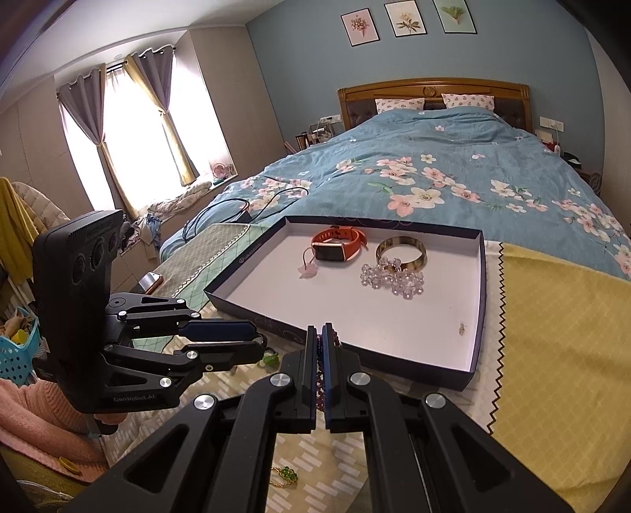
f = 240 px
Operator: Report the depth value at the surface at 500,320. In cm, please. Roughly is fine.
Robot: Around 18 centimetres
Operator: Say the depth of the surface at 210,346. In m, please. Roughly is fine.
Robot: Around 0.14 metres
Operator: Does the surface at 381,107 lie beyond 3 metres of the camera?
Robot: No
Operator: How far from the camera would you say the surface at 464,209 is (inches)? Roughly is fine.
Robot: Around 18 inches
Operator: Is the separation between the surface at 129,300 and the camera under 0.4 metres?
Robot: Yes
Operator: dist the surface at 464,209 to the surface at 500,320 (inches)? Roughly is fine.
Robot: Around 15 inches
